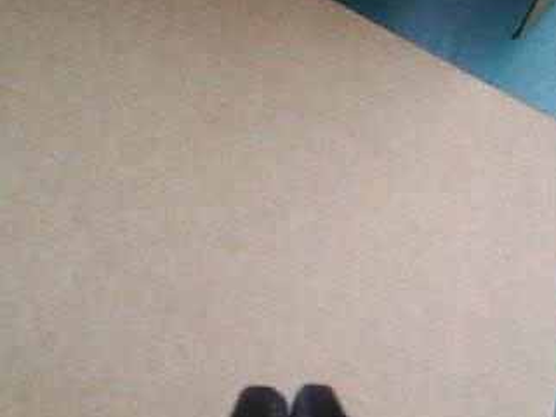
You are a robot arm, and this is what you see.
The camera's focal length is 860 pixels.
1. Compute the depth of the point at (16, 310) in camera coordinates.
23 cm
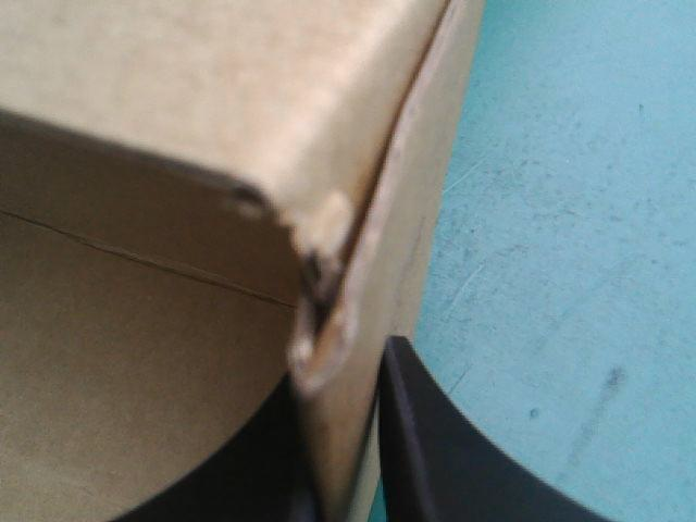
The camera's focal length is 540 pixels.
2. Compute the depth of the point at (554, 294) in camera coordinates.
24 cm
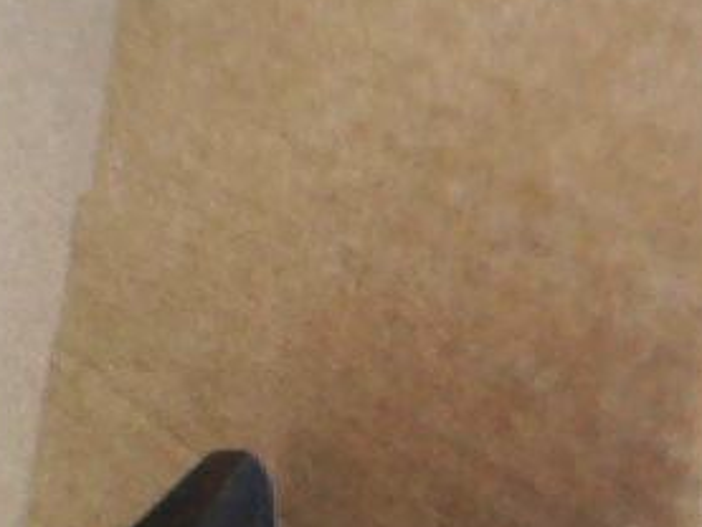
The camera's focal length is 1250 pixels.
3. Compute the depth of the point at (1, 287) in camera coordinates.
23 cm
